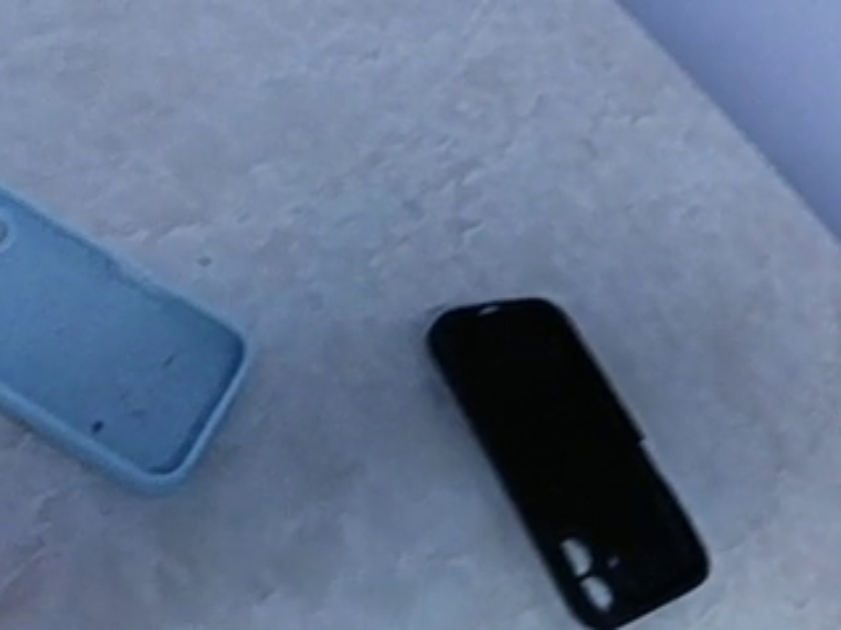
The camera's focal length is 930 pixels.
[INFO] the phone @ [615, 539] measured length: 15.2 cm.
